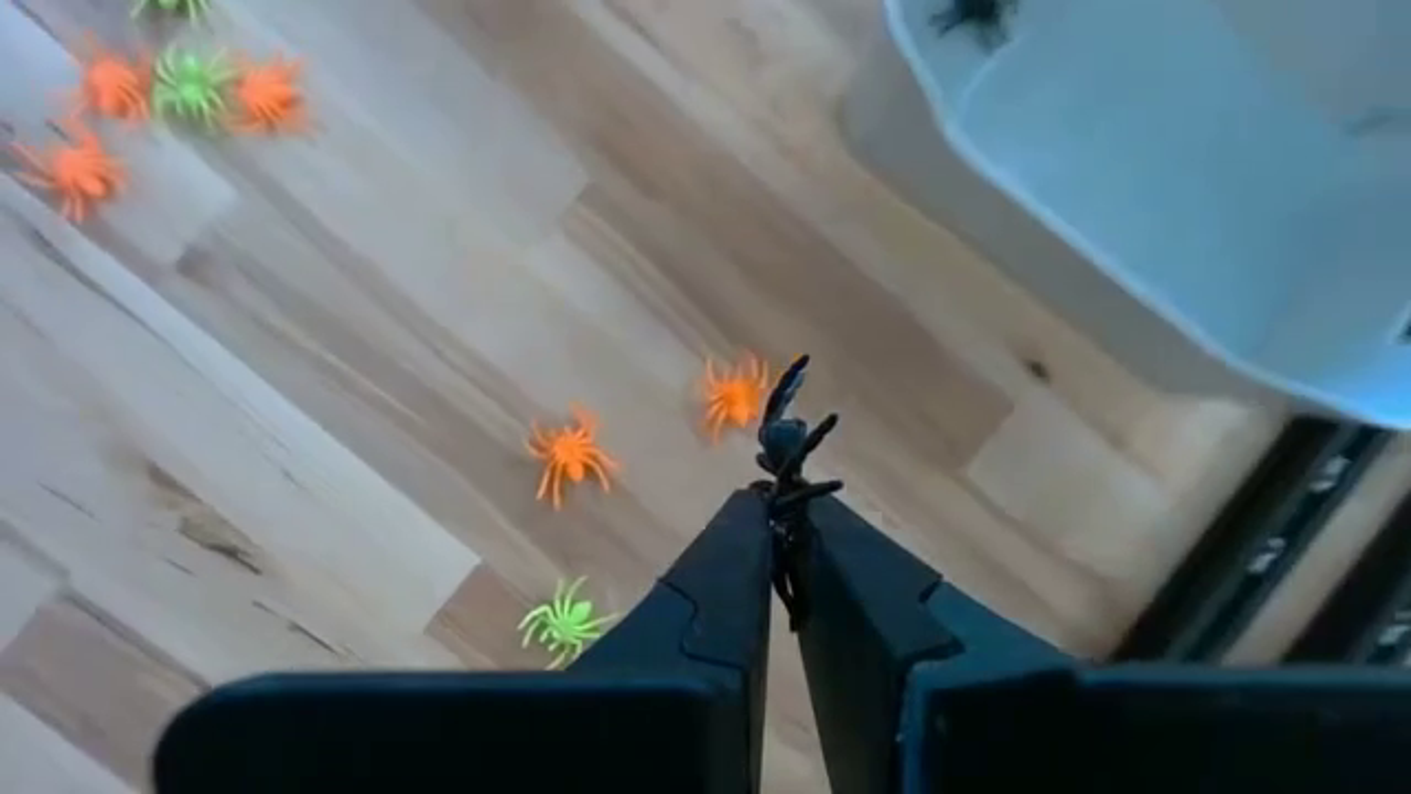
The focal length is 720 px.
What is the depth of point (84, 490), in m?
0.237
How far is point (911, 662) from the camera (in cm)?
5.9
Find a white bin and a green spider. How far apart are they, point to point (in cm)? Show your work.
White bin: pixel (1158, 153), depth ~ 26.4 cm
Green spider: pixel (188, 87), depth ~ 24.0 cm
Gap across the image ~ 34.5 cm
Depth gap = 26.4 - 24.0 = 2.4 cm
Total distance = sqrt(gap across the image**2 + depth gap**2) = sqrt(34.5**2 + 2.4**2) = 34.6 cm
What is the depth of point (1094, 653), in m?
0.264
